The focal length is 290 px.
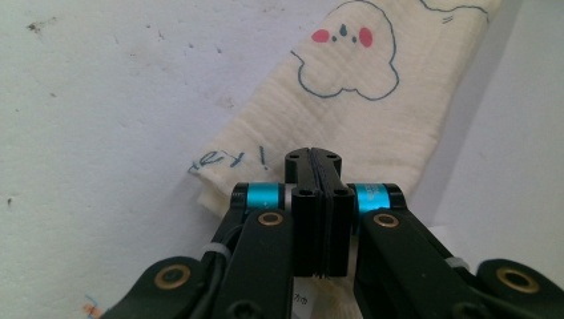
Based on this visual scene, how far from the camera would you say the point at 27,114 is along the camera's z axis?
0.118 metres

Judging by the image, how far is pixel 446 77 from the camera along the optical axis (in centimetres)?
13.6

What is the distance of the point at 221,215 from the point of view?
0.101 metres

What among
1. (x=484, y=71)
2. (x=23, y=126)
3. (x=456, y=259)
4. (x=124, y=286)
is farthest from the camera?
(x=484, y=71)

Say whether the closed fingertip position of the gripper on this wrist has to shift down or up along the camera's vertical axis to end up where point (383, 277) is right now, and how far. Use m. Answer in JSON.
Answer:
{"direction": "down", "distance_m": 0.018}

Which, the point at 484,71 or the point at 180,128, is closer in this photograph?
the point at 180,128

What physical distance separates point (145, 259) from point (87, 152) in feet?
0.167

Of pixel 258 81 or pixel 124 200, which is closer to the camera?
pixel 124 200

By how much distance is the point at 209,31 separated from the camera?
15.1 centimetres

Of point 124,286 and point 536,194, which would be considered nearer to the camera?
point 124,286

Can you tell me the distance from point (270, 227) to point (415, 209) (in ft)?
0.254

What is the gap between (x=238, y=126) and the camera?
0.102m

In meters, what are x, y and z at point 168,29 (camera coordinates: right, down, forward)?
(-0.058, -0.066, 0.147)

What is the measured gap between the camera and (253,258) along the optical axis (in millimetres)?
57

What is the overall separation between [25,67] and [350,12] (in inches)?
5.98

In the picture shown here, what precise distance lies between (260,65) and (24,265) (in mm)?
121

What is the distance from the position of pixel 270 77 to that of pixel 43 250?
10.1cm

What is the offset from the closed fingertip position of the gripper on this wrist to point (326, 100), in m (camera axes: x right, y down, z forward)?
(0.008, -0.031, 0.005)

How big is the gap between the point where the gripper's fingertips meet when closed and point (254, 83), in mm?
56

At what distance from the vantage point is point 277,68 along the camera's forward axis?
0.382 ft

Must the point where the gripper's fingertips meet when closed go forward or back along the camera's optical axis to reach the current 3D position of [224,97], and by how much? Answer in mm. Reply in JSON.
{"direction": "forward", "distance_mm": 21}

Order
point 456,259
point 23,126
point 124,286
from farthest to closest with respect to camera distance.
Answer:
1. point 23,126
2. point 124,286
3. point 456,259

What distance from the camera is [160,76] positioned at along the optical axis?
0.440 feet

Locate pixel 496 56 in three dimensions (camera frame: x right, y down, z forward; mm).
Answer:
(127, -60, 167)

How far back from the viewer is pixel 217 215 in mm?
103

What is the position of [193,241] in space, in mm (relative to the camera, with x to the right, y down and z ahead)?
(-31, 30, 103)
